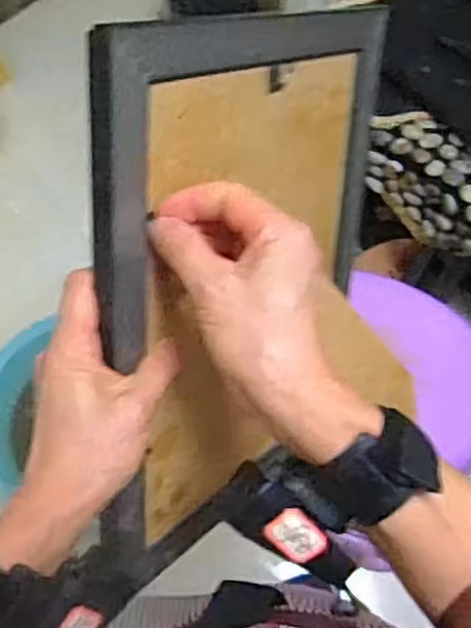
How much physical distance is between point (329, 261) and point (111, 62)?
0.923ft

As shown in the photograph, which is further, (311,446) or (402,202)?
(402,202)

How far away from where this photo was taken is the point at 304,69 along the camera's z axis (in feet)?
1.472

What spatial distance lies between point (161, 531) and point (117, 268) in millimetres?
197

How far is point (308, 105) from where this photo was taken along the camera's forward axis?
46.9 cm

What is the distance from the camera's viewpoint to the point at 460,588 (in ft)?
1.099

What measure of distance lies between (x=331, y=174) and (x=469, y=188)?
651 millimetres

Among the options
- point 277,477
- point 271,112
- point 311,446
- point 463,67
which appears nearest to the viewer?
point 311,446

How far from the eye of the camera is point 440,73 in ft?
3.831

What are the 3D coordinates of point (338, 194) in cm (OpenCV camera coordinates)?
(7.6, -8.9, 54.2)

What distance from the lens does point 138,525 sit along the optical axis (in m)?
0.460

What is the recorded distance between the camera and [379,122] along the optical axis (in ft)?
3.782

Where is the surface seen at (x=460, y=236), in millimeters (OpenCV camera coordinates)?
(342, -119, 1127)

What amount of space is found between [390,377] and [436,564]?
205 mm

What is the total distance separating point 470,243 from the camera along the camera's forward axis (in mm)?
1119

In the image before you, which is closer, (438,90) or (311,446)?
(311,446)

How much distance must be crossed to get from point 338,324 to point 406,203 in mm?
757

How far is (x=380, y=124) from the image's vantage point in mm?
1151

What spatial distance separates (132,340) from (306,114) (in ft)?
0.630

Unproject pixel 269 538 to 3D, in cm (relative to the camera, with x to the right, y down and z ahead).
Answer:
(1.6, 10.5, 35.4)

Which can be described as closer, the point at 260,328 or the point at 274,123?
the point at 260,328

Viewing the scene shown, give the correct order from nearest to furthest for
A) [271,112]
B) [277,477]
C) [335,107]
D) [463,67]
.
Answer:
[277,477]
[271,112]
[335,107]
[463,67]
